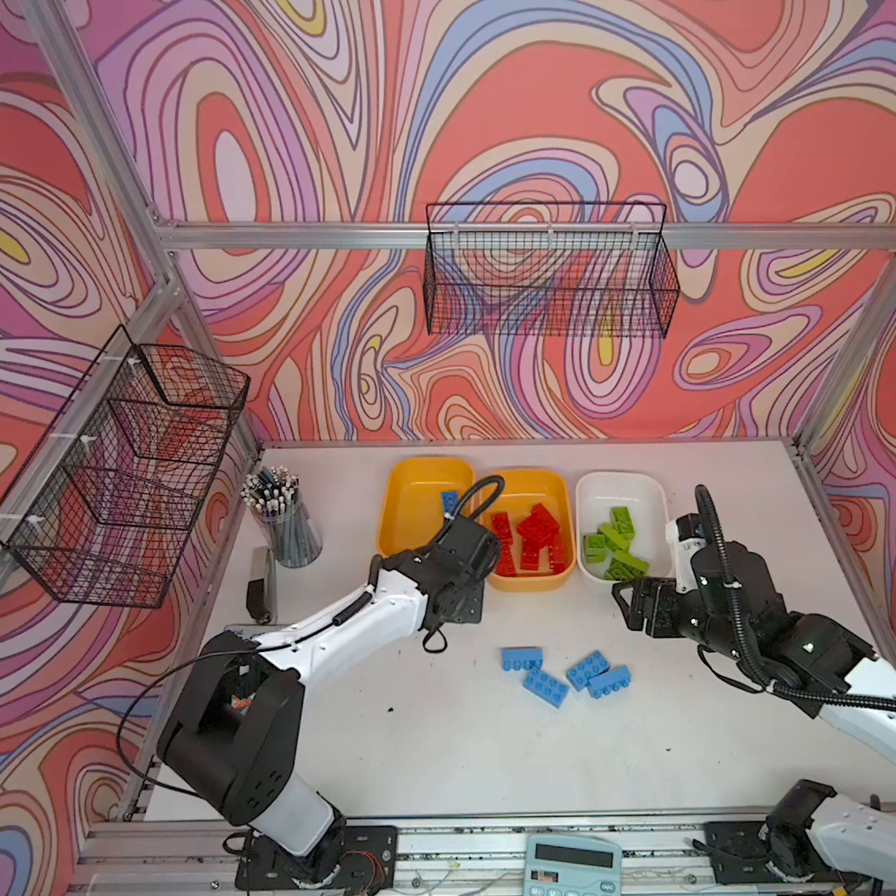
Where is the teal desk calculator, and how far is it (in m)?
(572, 882), 0.709 m
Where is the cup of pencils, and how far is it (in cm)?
(272, 496), 91.5 cm
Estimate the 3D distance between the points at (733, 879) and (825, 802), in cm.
17.5
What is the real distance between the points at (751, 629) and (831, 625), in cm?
7.2
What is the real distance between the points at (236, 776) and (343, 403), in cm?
88.6
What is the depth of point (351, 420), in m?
1.242
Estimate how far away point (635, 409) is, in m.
1.234
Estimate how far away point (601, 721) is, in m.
0.876
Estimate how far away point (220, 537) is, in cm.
114.4
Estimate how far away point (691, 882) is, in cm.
73.2
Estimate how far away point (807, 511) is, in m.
1.142
